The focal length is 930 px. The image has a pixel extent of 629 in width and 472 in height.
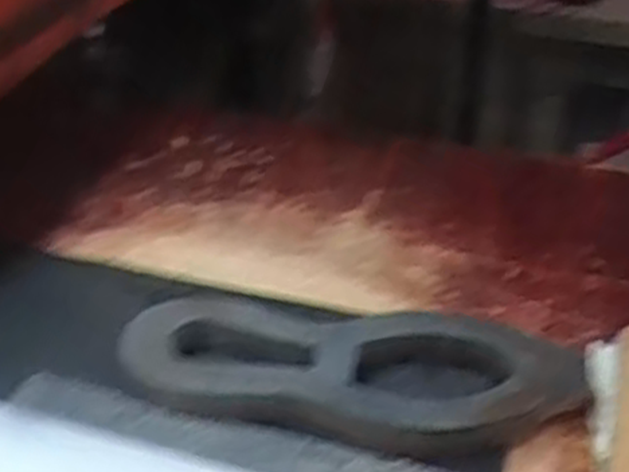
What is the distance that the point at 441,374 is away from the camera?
528 millimetres

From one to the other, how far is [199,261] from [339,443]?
0.649 feet

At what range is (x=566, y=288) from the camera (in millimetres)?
612

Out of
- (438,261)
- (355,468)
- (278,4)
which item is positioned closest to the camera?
(355,468)

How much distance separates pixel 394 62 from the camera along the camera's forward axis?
1.39m

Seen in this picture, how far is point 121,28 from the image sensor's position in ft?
3.10

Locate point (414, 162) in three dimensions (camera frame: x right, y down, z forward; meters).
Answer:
(0.079, -0.058, 0.731)

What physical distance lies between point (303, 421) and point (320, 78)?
0.71m

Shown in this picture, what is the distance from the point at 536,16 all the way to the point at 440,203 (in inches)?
43.01

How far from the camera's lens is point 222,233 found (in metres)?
0.66

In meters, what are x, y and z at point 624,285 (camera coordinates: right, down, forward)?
(0.208, 0.033, 0.621)

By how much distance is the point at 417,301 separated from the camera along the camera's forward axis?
0.61 meters

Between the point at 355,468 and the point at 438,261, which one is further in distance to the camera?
the point at 438,261

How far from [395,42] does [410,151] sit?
0.67 m

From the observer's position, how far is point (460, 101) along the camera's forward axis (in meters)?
1.46

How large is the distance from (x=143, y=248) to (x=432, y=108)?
895 millimetres

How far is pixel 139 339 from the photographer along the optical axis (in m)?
0.50

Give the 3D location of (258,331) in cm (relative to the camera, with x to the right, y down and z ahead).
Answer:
(-3.1, 5.4, 52.2)

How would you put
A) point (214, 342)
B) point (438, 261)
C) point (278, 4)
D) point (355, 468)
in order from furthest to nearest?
point (278, 4) > point (438, 261) > point (214, 342) > point (355, 468)

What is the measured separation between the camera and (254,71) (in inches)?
41.81

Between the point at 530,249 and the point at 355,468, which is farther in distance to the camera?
the point at 530,249

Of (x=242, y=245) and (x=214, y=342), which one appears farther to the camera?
(x=242, y=245)

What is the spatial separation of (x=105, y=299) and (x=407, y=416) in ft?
0.76
